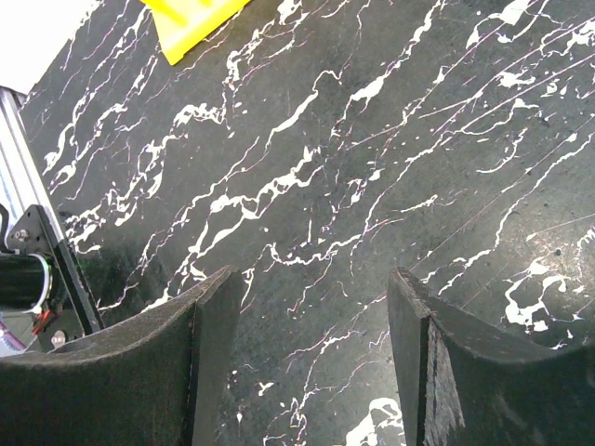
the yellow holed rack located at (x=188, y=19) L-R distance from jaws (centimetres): left: 12.8
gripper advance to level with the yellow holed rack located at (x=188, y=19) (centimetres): 32.4
